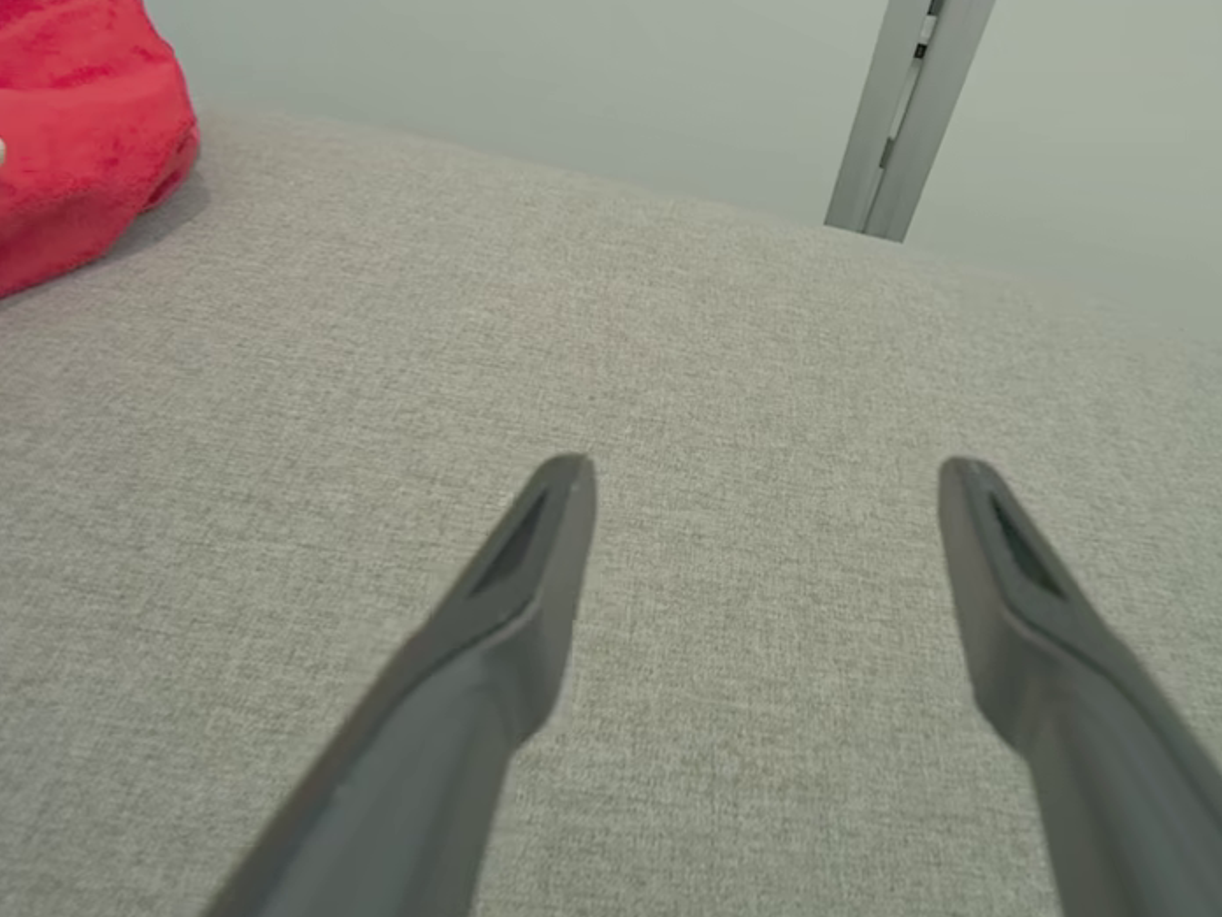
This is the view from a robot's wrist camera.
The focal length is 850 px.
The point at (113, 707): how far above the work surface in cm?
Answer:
0.0
